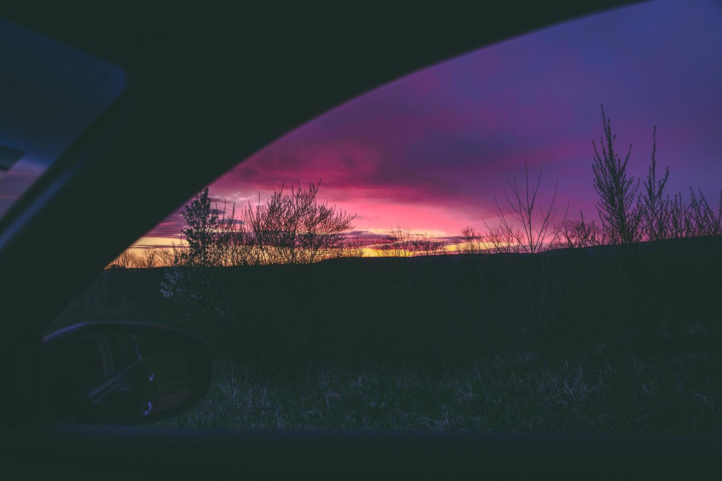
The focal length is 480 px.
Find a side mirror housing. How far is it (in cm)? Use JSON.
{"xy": [121, 373], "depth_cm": 61.5}
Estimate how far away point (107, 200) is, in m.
0.50
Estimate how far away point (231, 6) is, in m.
0.46
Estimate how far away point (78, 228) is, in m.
0.51
